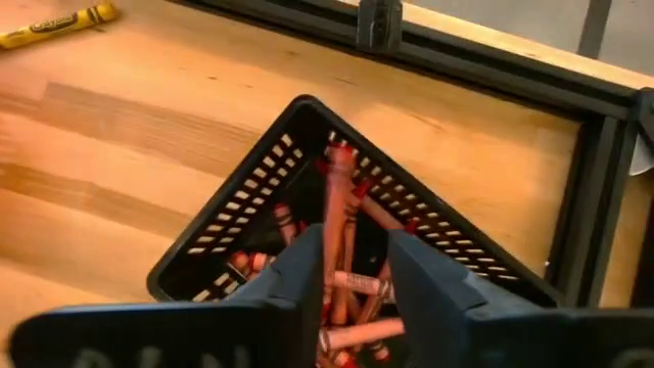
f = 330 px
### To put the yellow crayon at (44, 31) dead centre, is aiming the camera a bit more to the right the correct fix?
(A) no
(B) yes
A

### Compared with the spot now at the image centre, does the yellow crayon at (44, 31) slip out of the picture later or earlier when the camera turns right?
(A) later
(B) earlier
B

